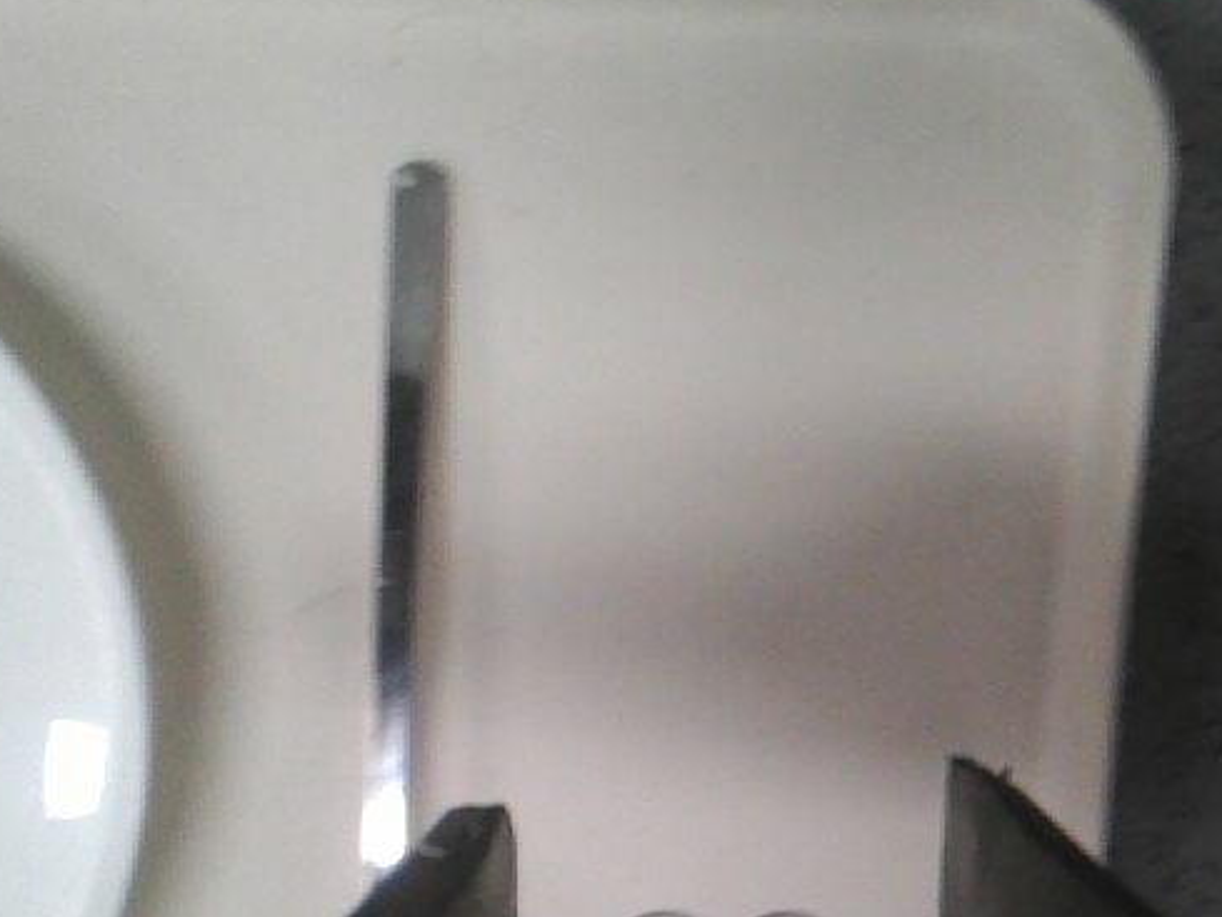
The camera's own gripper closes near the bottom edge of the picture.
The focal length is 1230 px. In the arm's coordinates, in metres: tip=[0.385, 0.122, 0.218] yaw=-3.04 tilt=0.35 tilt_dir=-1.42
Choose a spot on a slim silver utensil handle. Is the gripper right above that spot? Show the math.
Slim silver utensil handle: at (418, 196)
Going straight down, the gripper lands at: (752, 727)
Offset right in the image ≈ -0.055 m
Offset up in the image ≈ 0.093 m
Image right, in the arm's axes = (cos(yaw), sin(yaw)) = (cos(-3.04), sin(-3.04)) = (-0.995, -0.101)
Image up, in the arm's axes = (-sin(yaw), cos(yaw)) = (0.101, -0.995)
Move = offset right * image right + offset up * image up = -0.055 * (-0.995, -0.101) + 0.093 * (0.101, -0.995) = (0.064, -0.087) m
Target = tip + move = (0.385, 0.122) + (0.064, -0.087) = (0.449, 0.035) m
Distance to move = sqrt(0.064^2 + (-0.087)^2) = 0.108 m
Lined up (within 0.02 m)? 0.108 >= 0.02, so no
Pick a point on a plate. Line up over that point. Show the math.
Plate: at (31, 630)
Going straight down, the gripper lands at: (752, 727)
Offset right in the image ≈ -0.124 m
Offset up in the image ≈ 0.021 m
Image right, in the arm's axes = (cos(yaw), sin(yaw)) = (cos(-3.04), sin(-3.04)) = (-0.995, -0.101)
Image up, in the arm's axes = (-sin(yaw), cos(yaw)) = (0.101, -0.995)
Move = offset right * image right + offset up * image up = -0.124 * (-0.995, -0.101) + 0.021 * (0.101, -0.995) = (0.126, -0.008) m
Target = tip + move = (0.385, 0.122) + (0.126, -0.008) = (0.511, 0.114) m
Distance to move = sqrt(0.126^2 + (-0.008)^2) = 0.126 m
Lined up before moving (within 0.02 m)? 0.126 >= 0.02, so no
